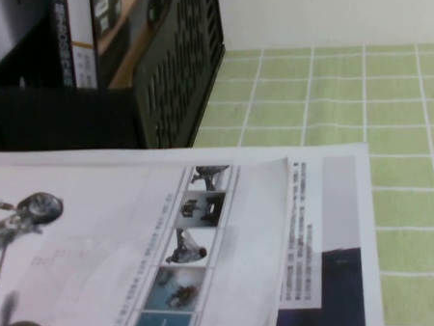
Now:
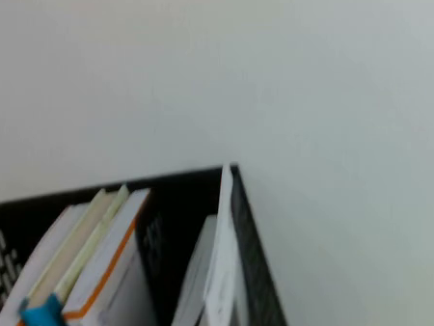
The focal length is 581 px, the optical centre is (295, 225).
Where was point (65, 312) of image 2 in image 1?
out of view
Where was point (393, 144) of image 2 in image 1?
out of view
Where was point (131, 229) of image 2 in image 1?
out of view
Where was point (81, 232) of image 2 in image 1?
out of view
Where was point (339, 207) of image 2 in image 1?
out of view
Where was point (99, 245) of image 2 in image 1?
out of view
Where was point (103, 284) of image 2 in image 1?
out of view
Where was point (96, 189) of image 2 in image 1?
out of view
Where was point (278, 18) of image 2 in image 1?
out of view
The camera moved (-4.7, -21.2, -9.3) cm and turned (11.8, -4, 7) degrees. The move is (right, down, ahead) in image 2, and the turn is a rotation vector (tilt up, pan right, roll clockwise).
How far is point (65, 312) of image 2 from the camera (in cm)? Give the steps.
In image 1: out of view, so can't triangulate
Estimated depth ≈ 38.9 cm
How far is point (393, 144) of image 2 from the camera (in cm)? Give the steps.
In image 1: out of view, so can't triangulate
Estimated depth ≈ 52.6 cm
